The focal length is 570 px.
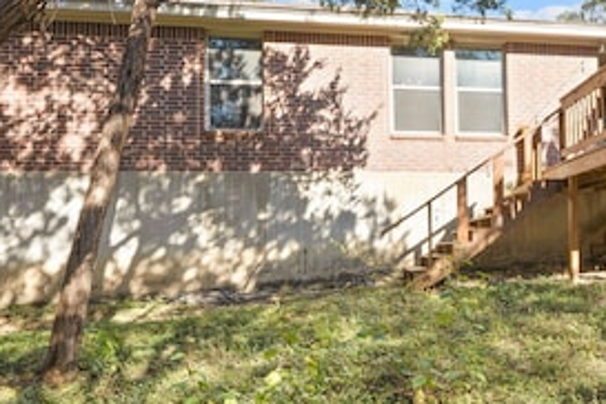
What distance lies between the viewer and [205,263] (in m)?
9.83

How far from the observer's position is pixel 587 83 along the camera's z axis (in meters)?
7.20

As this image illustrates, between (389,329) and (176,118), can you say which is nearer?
(389,329)

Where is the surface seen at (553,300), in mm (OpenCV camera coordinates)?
(2972, 1165, 6203)

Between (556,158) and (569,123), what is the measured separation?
1.82m

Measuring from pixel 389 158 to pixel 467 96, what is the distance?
1.86 meters

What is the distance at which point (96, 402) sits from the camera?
15.1 feet

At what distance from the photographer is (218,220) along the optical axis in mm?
9919

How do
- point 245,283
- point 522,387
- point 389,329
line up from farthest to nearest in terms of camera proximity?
point 245,283 → point 389,329 → point 522,387

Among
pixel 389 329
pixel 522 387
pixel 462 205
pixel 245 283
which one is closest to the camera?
pixel 522 387

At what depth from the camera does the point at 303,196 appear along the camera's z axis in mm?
10017

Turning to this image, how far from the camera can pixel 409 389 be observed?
12.8 feet

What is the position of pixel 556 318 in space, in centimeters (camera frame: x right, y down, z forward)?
(263, 121, 543)

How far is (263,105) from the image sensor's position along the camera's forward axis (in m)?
10.1

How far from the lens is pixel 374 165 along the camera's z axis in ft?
33.2

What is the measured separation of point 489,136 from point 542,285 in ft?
12.0

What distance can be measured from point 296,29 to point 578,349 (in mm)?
7456

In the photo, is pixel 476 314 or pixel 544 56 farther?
pixel 544 56

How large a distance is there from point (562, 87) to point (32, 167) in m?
9.06

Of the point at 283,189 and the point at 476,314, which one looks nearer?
the point at 476,314

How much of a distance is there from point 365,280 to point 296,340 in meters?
4.54

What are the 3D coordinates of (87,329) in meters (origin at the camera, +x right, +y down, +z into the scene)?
(-2.42, 1.54, 7.33)

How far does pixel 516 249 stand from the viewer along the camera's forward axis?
31.6 feet
